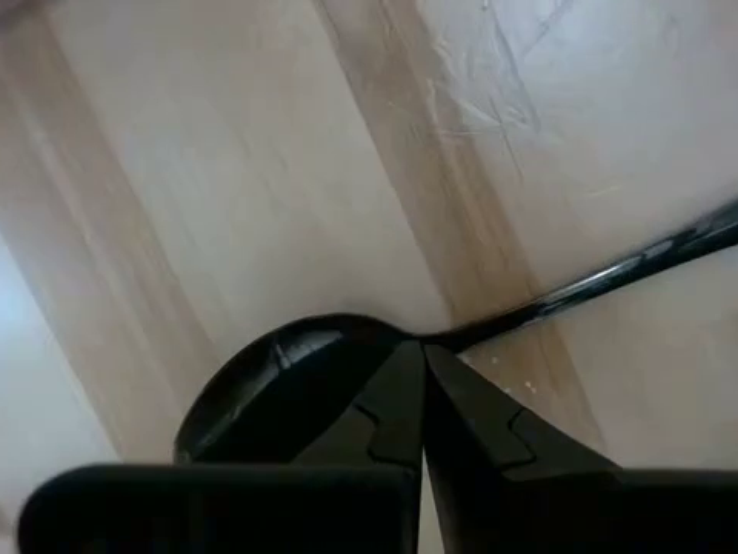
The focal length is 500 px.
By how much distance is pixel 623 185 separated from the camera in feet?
0.336

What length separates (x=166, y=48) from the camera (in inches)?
4.26

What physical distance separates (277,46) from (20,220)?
73mm

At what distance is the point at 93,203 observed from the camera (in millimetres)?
116

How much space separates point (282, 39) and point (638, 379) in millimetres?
106

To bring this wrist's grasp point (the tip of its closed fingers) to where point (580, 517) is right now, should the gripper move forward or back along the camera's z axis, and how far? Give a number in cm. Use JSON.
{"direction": "back", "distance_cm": 6.8}

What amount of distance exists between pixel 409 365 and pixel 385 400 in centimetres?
1.7

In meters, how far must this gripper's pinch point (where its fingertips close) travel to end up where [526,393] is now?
0.025

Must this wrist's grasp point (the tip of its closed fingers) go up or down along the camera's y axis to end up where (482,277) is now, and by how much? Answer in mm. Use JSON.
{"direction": "up", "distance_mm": 19}

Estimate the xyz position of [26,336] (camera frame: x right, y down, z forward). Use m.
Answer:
(-0.084, 0.015, 0.123)

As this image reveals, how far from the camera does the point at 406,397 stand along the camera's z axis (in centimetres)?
7.7

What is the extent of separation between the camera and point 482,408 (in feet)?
0.242

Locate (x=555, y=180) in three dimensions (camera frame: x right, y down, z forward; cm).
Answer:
(3.9, -2.0, 10.4)

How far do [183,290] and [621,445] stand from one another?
0.349 ft

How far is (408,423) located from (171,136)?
3.27 inches

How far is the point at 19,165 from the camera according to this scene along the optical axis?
0.382ft

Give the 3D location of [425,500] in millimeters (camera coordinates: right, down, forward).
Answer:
(13, 53, 118)

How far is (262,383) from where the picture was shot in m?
0.116

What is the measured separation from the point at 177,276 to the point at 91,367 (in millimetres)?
33

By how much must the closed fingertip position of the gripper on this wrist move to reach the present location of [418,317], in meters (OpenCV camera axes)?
(-0.001, -0.010, 0.003)

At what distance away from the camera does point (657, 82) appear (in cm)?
9.9

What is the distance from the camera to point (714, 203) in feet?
0.332
